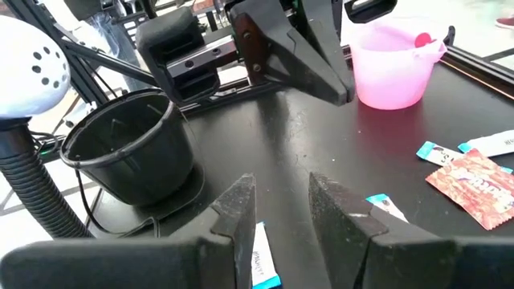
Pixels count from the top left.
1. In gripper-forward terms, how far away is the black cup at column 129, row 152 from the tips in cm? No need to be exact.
21
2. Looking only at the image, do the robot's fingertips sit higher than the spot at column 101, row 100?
no
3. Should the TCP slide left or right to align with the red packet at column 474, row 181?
right
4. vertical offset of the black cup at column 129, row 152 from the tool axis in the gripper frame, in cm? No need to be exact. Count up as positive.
-8
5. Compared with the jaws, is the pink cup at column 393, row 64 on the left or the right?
right
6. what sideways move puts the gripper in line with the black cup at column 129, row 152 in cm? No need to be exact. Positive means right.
-18
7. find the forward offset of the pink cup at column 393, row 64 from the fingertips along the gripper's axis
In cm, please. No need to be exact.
31
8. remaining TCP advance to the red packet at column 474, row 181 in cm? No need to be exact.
18
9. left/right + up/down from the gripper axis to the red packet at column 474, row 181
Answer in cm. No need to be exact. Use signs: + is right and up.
(25, -10)
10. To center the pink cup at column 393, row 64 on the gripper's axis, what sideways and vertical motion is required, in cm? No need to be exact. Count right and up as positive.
(20, 3)
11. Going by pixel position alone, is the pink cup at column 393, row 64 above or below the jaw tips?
above
